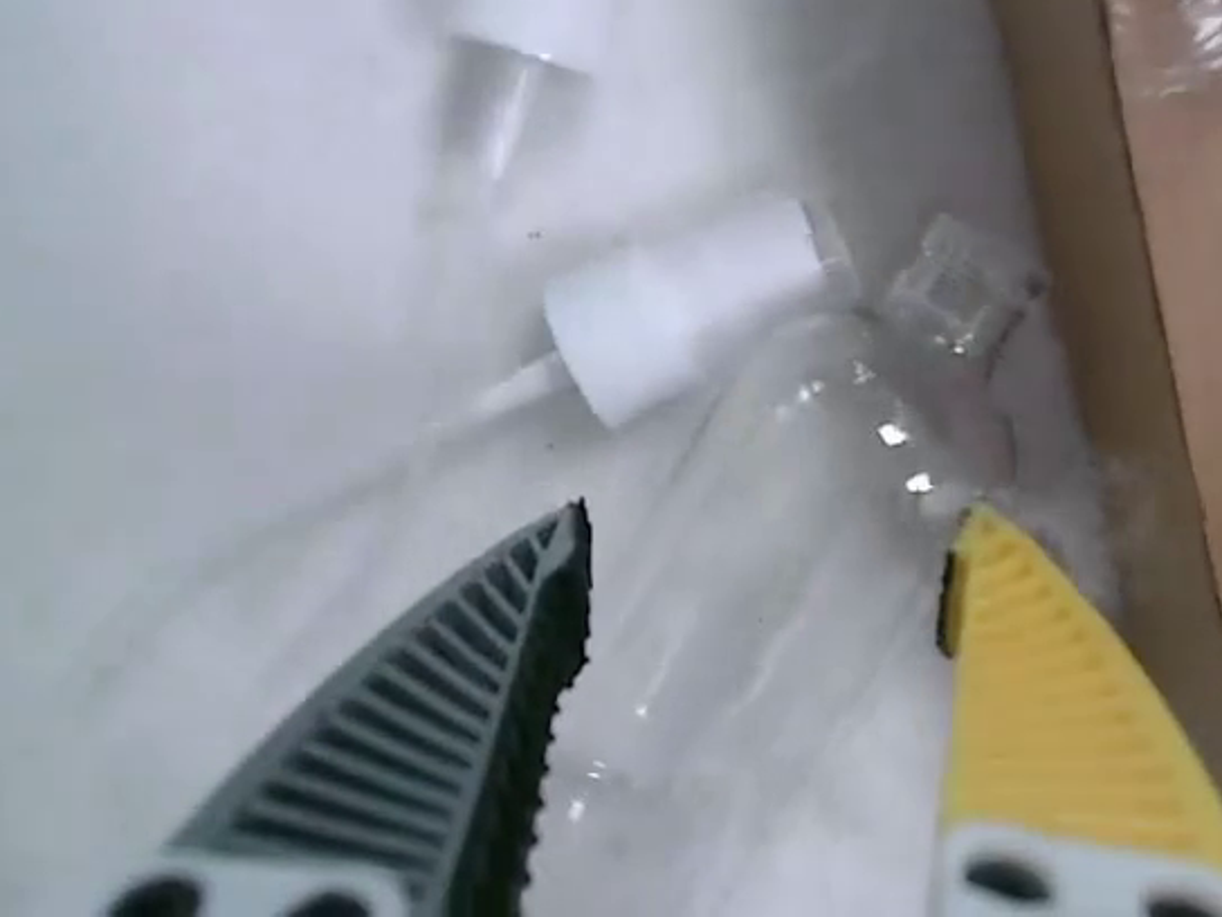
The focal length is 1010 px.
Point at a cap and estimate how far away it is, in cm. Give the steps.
Pixel: (648, 322)
Edges: (565, 365), (829, 226)
Apparent size = √((829 − 565)² + (365 − 226)²) = 298 px
Actual size ≈ 4.8 cm
Depth = focal length × actual size / apparent size = 1010 × 4.8 / 298 = 16.3 cm
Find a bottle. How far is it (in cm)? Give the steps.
Pixel: (791, 547)
Edges: (664, 501), (879, 656)
Apparent size = √((879 − 664)² + (656 − 501)²) = 265 px
Actual size ≈ 4.5 cm
Depth = focal length × actual size / apparent size = 1010 × 4.5 / 265 = 17.2 cm
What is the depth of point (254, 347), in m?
0.17
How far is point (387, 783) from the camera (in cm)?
8.6
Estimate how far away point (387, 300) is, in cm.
16.9
